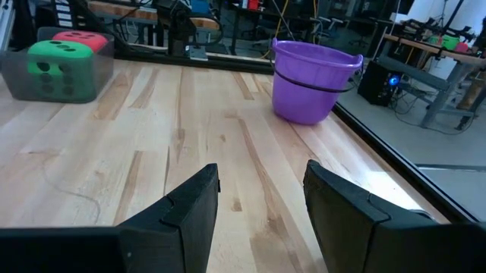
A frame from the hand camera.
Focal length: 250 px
### You're trying to reach the green die. Move left or right?
Left

### Tell me the along-axis distance from the gripper's tips to the green die. I need it in cm. No need to be exact. Say it as you would aloud.
Thirty centimetres

### vertical gripper-frame offset to the green die in cm? No need to be exact. Say it as you would aloud.
Two centimetres up

